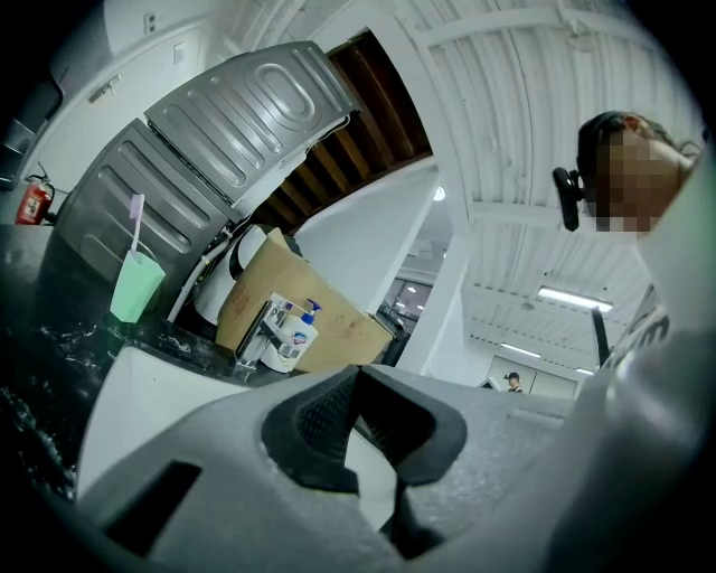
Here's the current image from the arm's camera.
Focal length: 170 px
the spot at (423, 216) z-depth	125 centimetres
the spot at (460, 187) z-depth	139 centimetres
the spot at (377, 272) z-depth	110 centimetres
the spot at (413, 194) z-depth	139 centimetres
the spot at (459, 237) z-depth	192 centimetres
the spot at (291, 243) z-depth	120 centimetres
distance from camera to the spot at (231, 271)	101 centimetres
